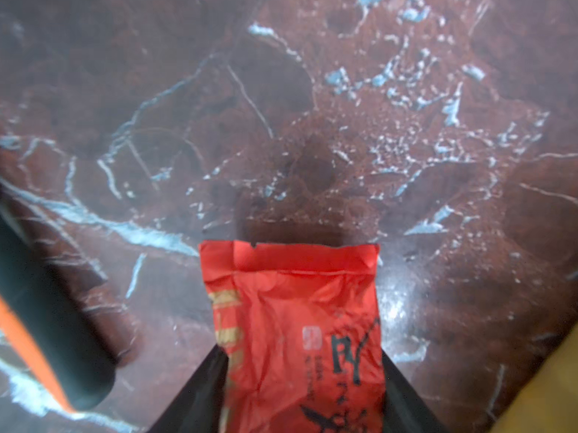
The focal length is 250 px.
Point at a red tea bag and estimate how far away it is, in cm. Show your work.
Location: (294, 297)
Opposite edges: (216, 337), (380, 337)
Size in the image = 380 − 216 = 164 px
Actual size ≈ 4.7 cm
Depth = focal length × actual size ÷ size in the image = 250 × 4.7 ÷ 164 = 7.2 cm
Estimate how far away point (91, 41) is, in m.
0.082
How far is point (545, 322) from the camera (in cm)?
9.3
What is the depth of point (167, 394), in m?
0.119
